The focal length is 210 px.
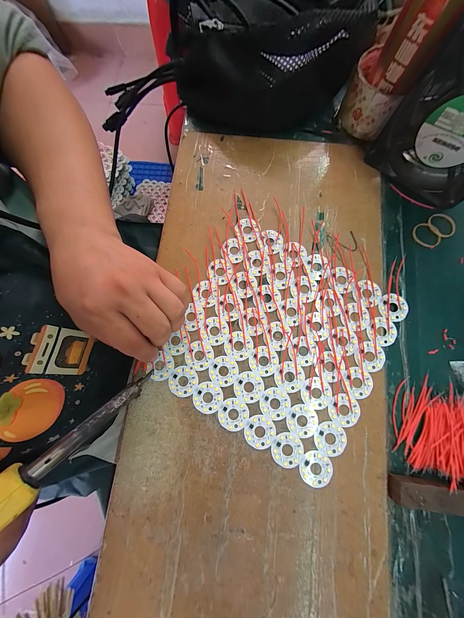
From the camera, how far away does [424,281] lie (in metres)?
0.236

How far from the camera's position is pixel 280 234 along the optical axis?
250 millimetres

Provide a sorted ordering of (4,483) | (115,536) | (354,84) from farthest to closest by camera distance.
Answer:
(354,84), (115,536), (4,483)

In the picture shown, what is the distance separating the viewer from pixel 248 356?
0.220m

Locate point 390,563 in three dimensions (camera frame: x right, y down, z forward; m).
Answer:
(0.141, 0.227, 0.180)

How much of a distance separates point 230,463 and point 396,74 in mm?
435

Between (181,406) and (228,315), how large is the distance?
0.107 meters

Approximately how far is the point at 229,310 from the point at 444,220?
282 mm

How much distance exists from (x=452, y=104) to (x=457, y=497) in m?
0.350

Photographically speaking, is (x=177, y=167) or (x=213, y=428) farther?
(x=177, y=167)

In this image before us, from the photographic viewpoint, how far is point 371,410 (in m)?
0.205

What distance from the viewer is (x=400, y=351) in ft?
0.720

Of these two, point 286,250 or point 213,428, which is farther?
point 286,250

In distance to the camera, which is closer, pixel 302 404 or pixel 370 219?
pixel 302 404

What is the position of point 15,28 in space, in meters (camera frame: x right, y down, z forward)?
(-0.188, -0.244, 0.188)

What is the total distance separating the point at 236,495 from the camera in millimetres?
194

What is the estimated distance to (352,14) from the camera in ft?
0.730

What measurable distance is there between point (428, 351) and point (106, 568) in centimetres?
38.0

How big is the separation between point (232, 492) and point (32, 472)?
16.0 centimetres

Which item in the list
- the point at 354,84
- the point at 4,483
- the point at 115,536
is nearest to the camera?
the point at 4,483

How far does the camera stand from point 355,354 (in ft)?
0.712

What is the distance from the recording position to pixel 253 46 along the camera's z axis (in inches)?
9.49

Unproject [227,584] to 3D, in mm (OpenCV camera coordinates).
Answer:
(-4, 246, 181)
